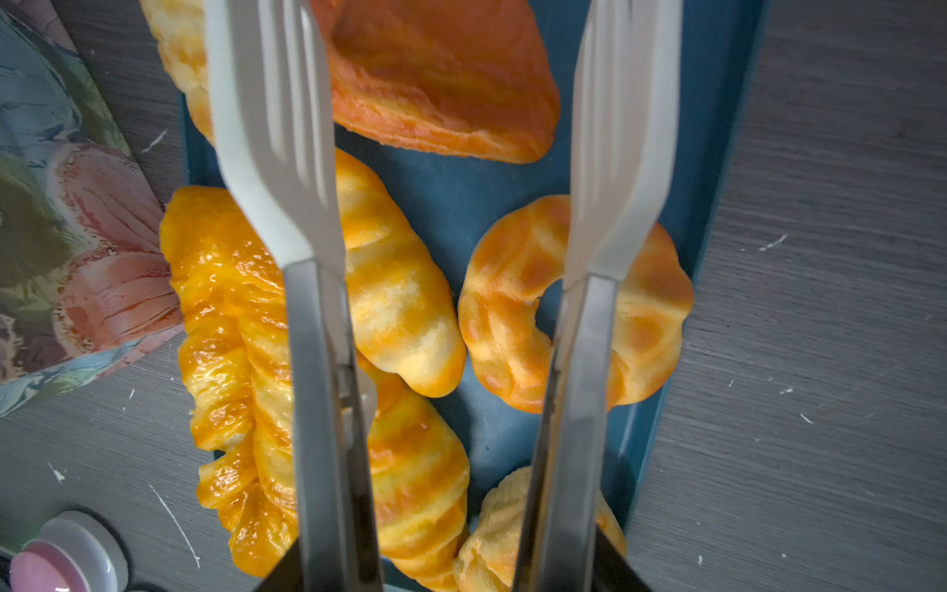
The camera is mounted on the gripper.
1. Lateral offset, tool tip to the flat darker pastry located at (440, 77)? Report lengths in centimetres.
left: 0.2
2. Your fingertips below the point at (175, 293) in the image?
yes
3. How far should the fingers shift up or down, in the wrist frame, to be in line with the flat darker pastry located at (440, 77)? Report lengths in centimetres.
up: 10.1
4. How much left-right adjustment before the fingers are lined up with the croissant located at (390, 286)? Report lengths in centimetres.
left: 2.6
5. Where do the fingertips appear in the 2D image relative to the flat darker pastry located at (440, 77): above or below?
below
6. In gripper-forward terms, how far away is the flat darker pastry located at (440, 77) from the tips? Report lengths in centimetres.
8.8
